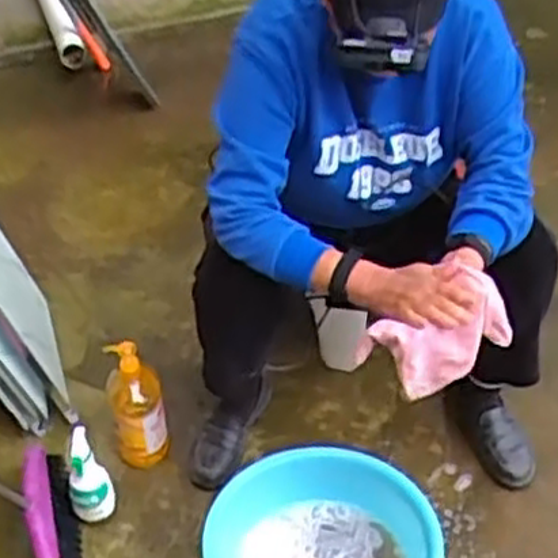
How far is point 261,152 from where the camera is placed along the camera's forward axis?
130.1cm

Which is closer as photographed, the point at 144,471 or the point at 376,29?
the point at 376,29

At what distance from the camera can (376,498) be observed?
164.4 centimetres

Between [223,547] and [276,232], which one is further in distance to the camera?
[223,547]

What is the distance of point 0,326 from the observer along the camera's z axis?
160.6 centimetres

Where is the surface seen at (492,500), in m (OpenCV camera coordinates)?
(0.384, 0.399, 1.727)

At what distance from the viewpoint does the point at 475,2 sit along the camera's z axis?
1.223 meters

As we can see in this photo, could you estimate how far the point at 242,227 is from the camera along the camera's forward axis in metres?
1.323

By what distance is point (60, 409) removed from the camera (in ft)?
5.773

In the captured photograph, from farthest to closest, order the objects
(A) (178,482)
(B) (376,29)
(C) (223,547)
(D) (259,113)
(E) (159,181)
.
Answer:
(E) (159,181) > (A) (178,482) > (C) (223,547) > (D) (259,113) > (B) (376,29)

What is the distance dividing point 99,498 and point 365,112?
79.9 centimetres

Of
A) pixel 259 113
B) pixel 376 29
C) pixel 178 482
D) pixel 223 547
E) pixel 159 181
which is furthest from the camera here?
pixel 159 181

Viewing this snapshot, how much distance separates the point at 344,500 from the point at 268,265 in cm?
54.2

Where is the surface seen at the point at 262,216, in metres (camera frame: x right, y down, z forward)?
(-0.023, -0.084, 1.318)

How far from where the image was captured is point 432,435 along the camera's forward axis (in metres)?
1.846

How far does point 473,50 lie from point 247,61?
301 millimetres

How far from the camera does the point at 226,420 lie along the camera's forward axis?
5.840ft

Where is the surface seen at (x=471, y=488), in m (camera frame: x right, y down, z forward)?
(0.353, 0.383, 1.754)

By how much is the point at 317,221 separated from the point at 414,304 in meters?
0.300

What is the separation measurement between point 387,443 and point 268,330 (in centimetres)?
36.2

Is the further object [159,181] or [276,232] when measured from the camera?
[159,181]

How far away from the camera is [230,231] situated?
4.370 feet

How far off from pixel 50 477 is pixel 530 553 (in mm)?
829
